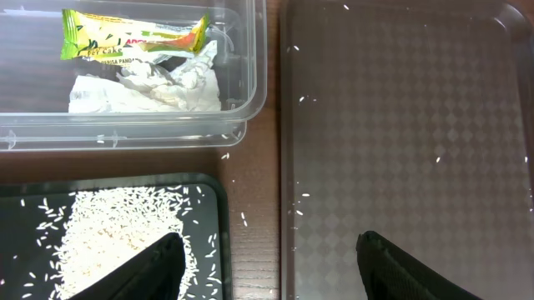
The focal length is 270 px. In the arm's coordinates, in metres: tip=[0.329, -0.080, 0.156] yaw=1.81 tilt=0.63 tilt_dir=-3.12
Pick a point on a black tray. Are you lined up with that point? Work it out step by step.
Black tray: pixel (214, 200)
Where the gripper would land if it went straight down: (241, 212)
Offset right in the image ≈ -0.025 m
Offset up in the image ≈ 0.010 m
Image right, in the arm's axes = (cos(yaw), sin(yaw)) = (cos(1.81), sin(1.81)) = (-0.237, 0.972)
Image up, in the arm's axes = (-sin(yaw), cos(yaw)) = (-0.972, -0.237)
Move = offset right × image right + offset up × image up = -0.025 × (-0.237, 0.972) + 0.010 × (-0.972, -0.237) = (-0.004, -0.027) m
New position = tip + move = (0.329, -0.080) + (-0.004, -0.027) = (0.325, -0.107) m
Distance to move = √((-0.004)² + (-0.027)²) = 0.027 m
Lined up (within 0.02 m)? 0.027 ≥ 0.02, so no
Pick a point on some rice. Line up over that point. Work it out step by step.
Rice: pixel (101, 233)
Where the gripper would land if it went straight down: (241, 212)
Offset right in the image ≈ -0.120 m
Offset up in the image ≈ -0.019 m
Image right, in the arm's axes = (cos(yaw), sin(yaw)) = (cos(1.81), sin(1.81)) = (-0.237, 0.972)
Image up, in the arm's axes = (-sin(yaw), cos(yaw)) = (-0.972, -0.237)
Move = offset right × image right + offset up × image up = -0.120 × (-0.237, 0.972) + (-0.019) × (-0.972, -0.237) = (0.047, -0.112) m
New position = tip + move = (0.329, -0.080) + (0.047, -0.112) = (0.376, -0.192) m
Distance to move = √(0.047² + (-0.112)²) = 0.121 m
Already lined up (within 0.02 m)? 0.121 ≥ 0.02, so no
